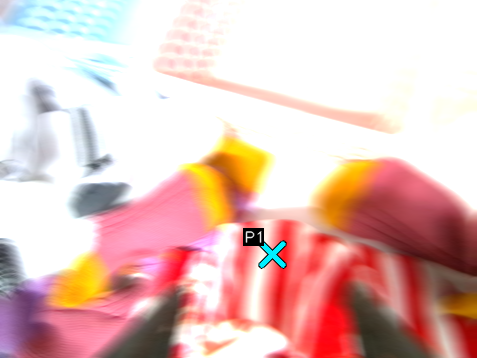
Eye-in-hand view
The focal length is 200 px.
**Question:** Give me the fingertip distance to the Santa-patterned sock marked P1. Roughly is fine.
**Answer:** Around 4 cm, I'd say.

